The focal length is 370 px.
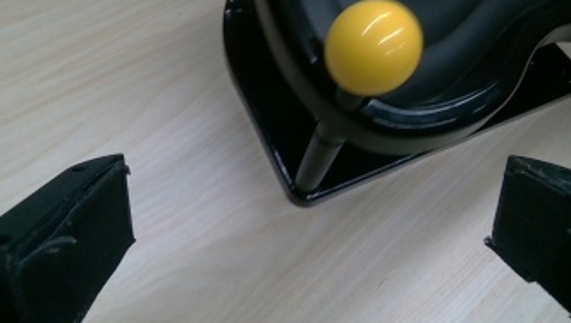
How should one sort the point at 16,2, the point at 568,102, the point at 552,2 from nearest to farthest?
the point at 552,2 → the point at 16,2 → the point at 568,102

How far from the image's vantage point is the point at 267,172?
0.248 m

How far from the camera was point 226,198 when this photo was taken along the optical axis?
0.777 ft

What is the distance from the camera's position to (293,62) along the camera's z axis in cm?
14.0

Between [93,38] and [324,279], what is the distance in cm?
23.8

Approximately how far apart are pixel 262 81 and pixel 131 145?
0.099m

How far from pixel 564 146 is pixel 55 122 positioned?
371 millimetres

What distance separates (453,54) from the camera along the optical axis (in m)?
0.162

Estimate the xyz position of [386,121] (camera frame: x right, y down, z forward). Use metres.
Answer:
(0.039, -0.016, 0.144)

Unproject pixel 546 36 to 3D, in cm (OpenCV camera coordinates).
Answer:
(12.3, -5.9, 17.5)

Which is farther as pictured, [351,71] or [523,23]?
[523,23]

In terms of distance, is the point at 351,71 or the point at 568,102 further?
the point at 568,102

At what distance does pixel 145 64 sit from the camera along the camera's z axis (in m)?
0.270

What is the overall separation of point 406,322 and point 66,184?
20.6 cm

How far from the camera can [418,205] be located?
0.828ft

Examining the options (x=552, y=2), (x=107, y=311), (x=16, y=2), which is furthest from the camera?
(x=16, y=2)

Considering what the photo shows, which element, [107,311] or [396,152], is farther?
[107,311]

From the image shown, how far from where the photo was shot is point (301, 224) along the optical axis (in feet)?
0.776

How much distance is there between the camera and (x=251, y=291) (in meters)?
0.217

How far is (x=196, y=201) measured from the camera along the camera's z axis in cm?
23.4

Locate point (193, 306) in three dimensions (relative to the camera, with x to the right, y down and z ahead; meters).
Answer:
(-0.051, 0.081, 0.209)

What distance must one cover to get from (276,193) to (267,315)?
0.239ft

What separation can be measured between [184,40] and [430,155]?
20.3cm
